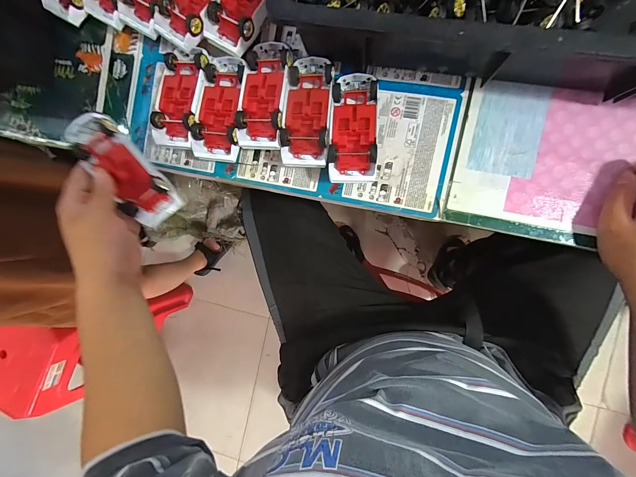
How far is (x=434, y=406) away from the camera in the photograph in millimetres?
272

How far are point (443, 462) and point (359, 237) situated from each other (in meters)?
0.874

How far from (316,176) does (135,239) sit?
23.2 centimetres

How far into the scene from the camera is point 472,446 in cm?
24.7

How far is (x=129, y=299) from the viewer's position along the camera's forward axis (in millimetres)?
310

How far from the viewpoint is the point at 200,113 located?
335 mm

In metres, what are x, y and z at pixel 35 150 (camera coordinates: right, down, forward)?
(-0.578, -0.180, 0.561)

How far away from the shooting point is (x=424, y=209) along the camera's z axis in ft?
1.075

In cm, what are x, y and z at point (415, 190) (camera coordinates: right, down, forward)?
(11.6, -5.7, 32.8)

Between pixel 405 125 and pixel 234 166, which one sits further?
pixel 234 166

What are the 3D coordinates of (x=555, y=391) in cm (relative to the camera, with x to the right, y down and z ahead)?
(32.5, 20.9, 37.6)

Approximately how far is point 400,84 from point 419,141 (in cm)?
7.1

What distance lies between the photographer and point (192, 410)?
1042 mm

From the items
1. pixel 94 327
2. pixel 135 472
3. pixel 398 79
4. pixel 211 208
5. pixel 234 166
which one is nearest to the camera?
pixel 135 472

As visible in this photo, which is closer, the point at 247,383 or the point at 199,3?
the point at 199,3

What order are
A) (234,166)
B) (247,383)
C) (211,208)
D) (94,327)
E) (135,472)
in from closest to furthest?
(135,472), (94,327), (234,166), (211,208), (247,383)

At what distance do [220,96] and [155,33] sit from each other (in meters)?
0.123

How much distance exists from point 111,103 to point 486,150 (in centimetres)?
49.9

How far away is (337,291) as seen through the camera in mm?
467

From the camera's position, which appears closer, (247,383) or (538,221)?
(538,221)

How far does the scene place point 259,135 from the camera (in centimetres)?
33.4

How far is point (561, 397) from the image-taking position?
1.238 feet

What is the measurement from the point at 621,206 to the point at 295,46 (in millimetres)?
399
